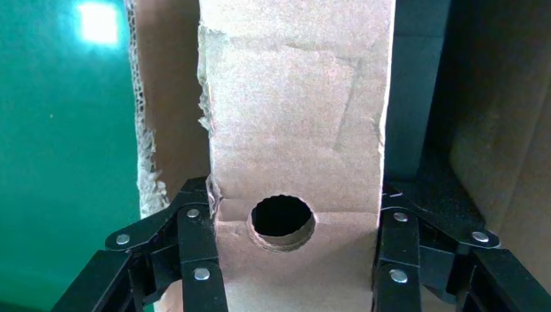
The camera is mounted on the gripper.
Quick sanity check: the spot at pixel column 157, row 116 more than 30 cm out from the camera? Write 1 for yes and 0 for no. 0
I want to know how far the spot at pixel column 1, row 12 is from the camera. roughly 43 cm
please estimate depth for the spot at pixel column 433, row 145 roughly 49 cm
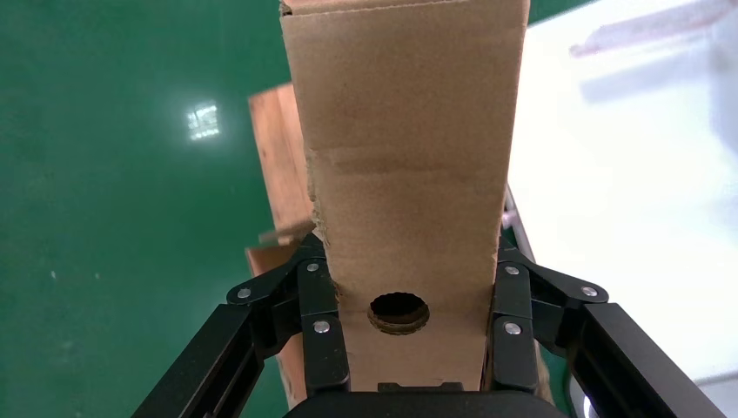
Quick sanity check: the spot at pixel column 548, row 56 more than 100 cm out from the camera? Write 1 for yes and 0 for no. 0
I want to know how far the spot at pixel column 122, row 250 is from the camera. roughly 74 cm
please estimate depth for the spot at pixel column 645, row 151 roughly 57 cm
